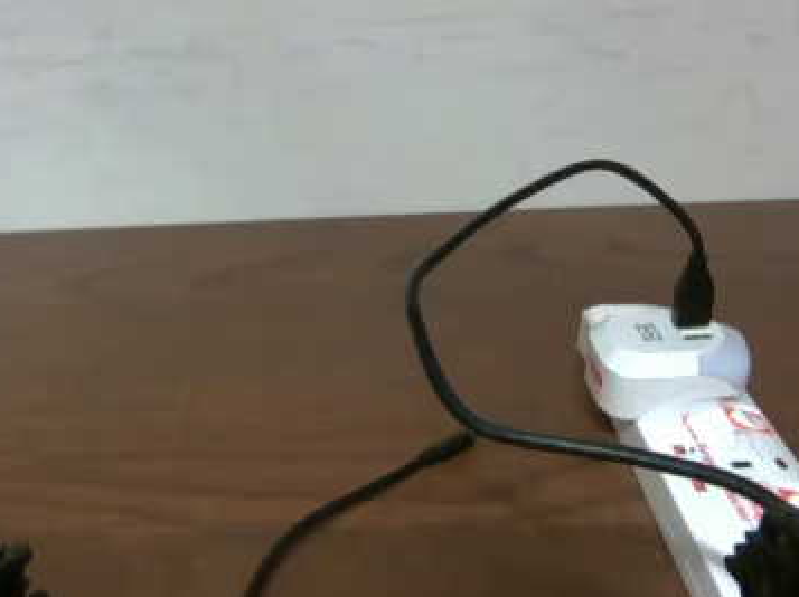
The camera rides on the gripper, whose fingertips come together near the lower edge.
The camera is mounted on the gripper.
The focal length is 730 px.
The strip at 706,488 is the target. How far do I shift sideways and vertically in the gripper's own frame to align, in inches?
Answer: right 5.5 inches, down 4.4 inches
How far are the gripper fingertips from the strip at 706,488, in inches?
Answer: approx 9.8 inches
